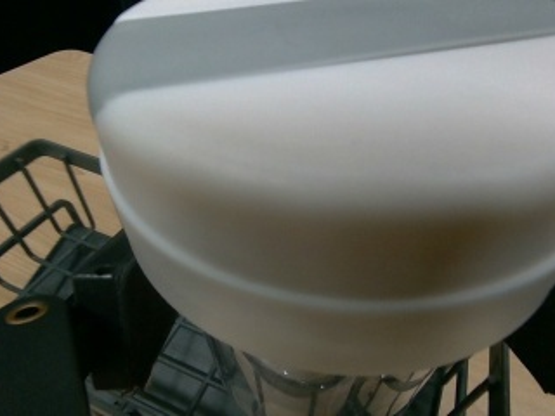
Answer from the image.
more remote of the surface at (528, 390) and the surface at (97, 302) ... the surface at (528, 390)
the surface at (111, 231) camera distance ... 11.1 inches
nearer the camera, the wide white lid at (372, 174) or the surface at (545, 349) ... the wide white lid at (372, 174)
